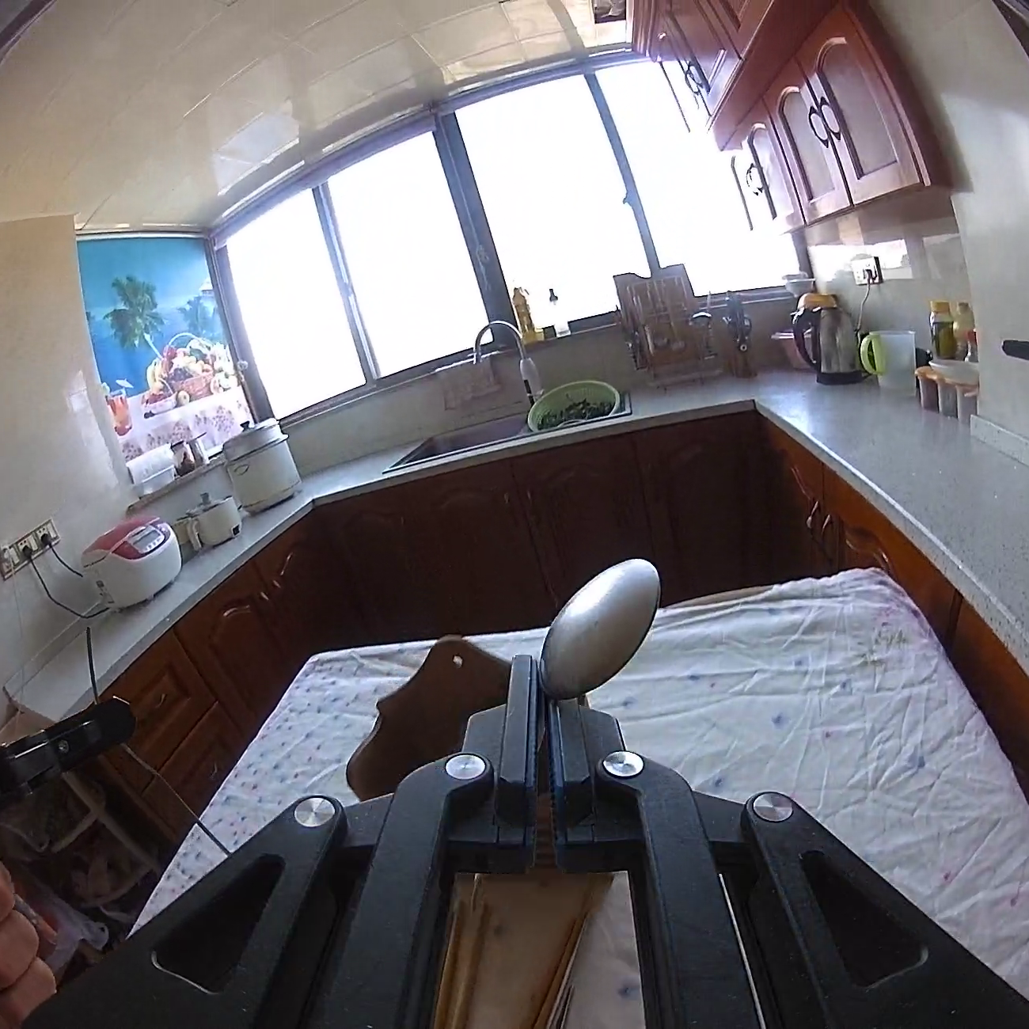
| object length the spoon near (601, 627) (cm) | 3.6 |
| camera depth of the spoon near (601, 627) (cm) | 10.2 |
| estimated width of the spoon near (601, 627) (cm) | 1.9 |
